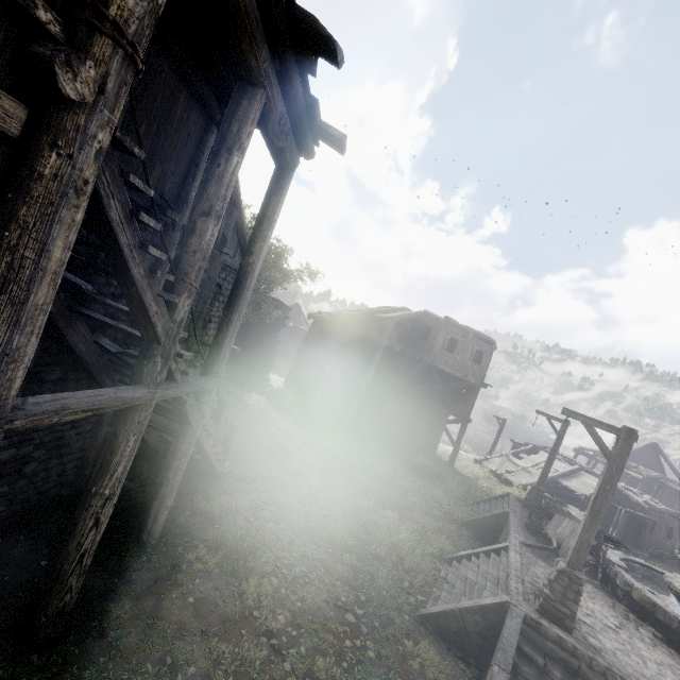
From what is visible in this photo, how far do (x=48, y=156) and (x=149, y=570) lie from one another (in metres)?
7.26

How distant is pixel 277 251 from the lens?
70.2 feet

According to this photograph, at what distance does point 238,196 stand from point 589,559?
16182 mm

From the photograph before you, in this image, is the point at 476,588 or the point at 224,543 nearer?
the point at 224,543

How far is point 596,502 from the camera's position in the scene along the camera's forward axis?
800cm

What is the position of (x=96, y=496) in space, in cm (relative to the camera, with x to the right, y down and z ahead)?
(-346, 222, 482)

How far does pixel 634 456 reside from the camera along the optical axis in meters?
38.0

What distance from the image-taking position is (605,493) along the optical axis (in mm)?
7961

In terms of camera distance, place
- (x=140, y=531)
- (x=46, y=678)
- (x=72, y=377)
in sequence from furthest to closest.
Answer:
(x=140, y=531), (x=72, y=377), (x=46, y=678)

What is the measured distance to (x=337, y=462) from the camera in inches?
676

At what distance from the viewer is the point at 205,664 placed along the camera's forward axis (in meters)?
5.34

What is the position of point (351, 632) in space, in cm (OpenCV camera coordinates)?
(24, 618, 718)

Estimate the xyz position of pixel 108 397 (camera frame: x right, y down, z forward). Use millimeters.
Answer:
(-2825, 708, 4156)

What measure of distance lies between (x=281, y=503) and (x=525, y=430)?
241 feet

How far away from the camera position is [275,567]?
800 centimetres

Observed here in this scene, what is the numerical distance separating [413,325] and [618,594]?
20.2m

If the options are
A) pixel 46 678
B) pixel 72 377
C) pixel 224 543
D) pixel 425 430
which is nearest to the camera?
pixel 46 678

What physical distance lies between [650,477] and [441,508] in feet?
96.2

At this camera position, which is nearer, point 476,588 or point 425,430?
point 476,588

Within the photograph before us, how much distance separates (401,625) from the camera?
7754mm

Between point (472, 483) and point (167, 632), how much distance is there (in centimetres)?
2134

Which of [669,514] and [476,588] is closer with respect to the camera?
[476,588]

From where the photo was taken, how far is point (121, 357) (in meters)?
6.31
